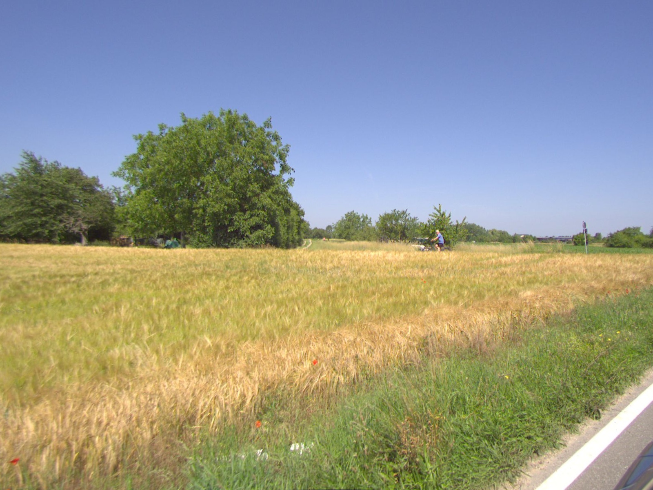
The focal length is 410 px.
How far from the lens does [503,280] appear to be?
12.4m

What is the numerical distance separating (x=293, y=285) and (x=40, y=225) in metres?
38.9

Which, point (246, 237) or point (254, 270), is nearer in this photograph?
point (254, 270)

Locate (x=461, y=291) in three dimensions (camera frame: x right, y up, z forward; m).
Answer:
(3.35, -1.11, 9.97)

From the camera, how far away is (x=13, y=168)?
38339 mm

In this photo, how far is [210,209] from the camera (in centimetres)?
2710

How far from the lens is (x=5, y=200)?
3771cm

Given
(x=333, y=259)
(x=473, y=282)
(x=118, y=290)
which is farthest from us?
(x=333, y=259)

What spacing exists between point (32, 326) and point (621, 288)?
494 inches

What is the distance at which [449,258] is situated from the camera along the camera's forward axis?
19.1m

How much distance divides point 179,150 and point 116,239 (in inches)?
1654

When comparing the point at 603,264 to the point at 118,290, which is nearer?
the point at 118,290

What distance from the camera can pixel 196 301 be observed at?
1010 centimetres

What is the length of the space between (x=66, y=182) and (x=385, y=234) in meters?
38.7

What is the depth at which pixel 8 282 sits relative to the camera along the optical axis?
465 inches

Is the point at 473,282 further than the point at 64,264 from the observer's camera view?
No

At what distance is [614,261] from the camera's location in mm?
16635

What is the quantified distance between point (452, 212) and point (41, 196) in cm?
3966

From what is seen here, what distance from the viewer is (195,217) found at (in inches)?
1161

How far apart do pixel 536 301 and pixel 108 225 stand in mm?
54420

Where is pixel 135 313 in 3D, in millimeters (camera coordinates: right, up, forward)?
(-3869, -1335, 8382)

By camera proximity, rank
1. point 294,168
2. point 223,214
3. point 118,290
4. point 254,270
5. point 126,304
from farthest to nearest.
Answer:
point 294,168 → point 223,214 → point 254,270 → point 118,290 → point 126,304

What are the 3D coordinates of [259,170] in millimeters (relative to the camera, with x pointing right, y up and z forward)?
(-4939, 5297, 30023)
